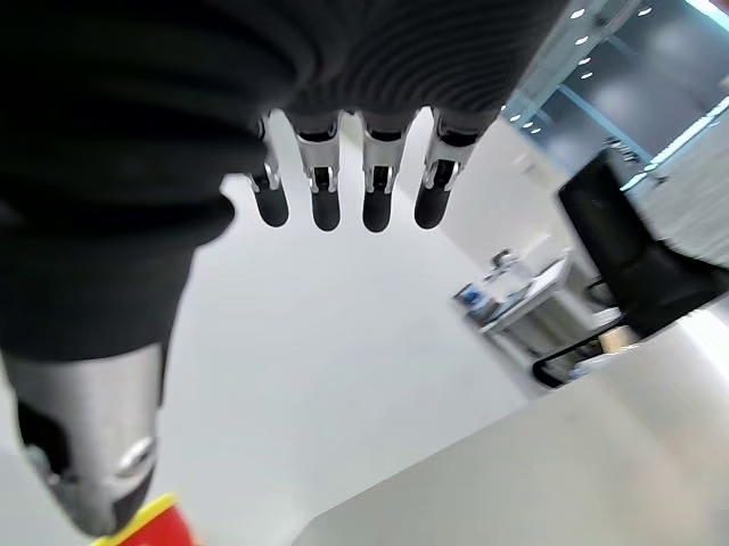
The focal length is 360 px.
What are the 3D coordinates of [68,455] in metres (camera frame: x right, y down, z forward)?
(-0.049, 0.029, 0.063)

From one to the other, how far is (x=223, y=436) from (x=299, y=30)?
0.84 meters

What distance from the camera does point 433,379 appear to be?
4.036ft

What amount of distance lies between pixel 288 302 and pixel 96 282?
1.05 metres

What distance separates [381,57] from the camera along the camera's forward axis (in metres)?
0.07

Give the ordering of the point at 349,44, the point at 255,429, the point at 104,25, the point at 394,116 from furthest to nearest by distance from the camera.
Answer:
the point at 255,429 > the point at 394,116 > the point at 349,44 > the point at 104,25

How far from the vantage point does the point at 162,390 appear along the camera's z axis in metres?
0.07

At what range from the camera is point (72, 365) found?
56 mm

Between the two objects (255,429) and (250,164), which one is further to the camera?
(255,429)

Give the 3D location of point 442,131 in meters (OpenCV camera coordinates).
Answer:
(0.032, -0.054, 0.122)

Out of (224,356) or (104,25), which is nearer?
(104,25)

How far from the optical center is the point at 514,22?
7.0cm

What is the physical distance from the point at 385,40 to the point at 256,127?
0.098 feet

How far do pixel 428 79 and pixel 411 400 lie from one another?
1.12 m

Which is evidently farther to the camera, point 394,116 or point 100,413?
point 394,116

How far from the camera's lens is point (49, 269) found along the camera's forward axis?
0.166 feet

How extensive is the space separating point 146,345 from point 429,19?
0.08m

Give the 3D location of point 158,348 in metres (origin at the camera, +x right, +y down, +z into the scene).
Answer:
(-0.035, 0.011, 0.066)

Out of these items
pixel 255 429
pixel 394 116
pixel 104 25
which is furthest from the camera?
pixel 255 429

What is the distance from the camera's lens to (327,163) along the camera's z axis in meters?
0.16

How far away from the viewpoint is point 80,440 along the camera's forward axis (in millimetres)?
62

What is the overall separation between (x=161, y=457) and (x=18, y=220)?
2.571 ft

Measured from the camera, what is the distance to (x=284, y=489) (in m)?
0.77
